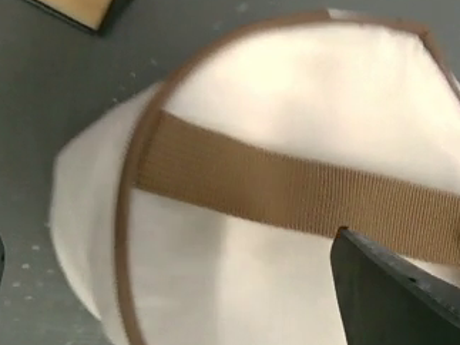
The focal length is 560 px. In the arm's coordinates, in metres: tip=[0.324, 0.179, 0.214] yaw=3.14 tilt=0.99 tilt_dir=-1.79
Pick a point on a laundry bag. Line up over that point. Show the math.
Laundry bag: at (294, 302)
Spot straight below the gripper: (138, 237)
Gap right in the image ≈ 0.055 m
Gap up in the image ≈ -0.023 m
Image right, in the arm's axes = (cos(yaw), sin(yaw)) = (cos(3.14), sin(3.14)) = (-1.000, 0.002)
Image up, in the arm's axes = (-sin(yaw), cos(yaw)) = (-0.002, -1.000)
Move = gap right × image right + gap up × image up = 0.055 × (-1.000, 0.002) + (-0.023) × (-0.002, -1.000) = (-0.055, 0.023) m
New position = tip + move = (0.324, 0.179) + (-0.055, 0.023) = (0.269, 0.202) m
Distance to move = √((-0.055)² + 0.023²) = 0.060 m
Lined up before moving (within 0.02 m)? 0.060 ≥ 0.02, so no
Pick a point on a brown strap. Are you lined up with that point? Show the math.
Brown strap: at (323, 193)
Spot straight below the gripper: (138, 237)
Gap right in the image ≈ 0.065 m
Gap up in the image ≈ 0.015 m
Image right, in the arm's axes = (cos(yaw), sin(yaw)) = (cos(3.14), sin(3.14)) = (-1.000, 0.002)
Image up, in the arm's axes = (-sin(yaw), cos(yaw)) = (-0.002, -1.000)
Move = gap right × image right + gap up × image up = 0.065 × (-1.000, 0.002) + 0.015 × (-0.002, -1.000) = (-0.065, -0.015) m
New position = tip + move = (0.324, 0.179) + (-0.065, -0.015) = (0.259, 0.164) m
Distance to move = √((-0.065)² + (-0.015)²) = 0.067 m
Lined up (within 0.02 m)? 0.067 ≥ 0.02, so no
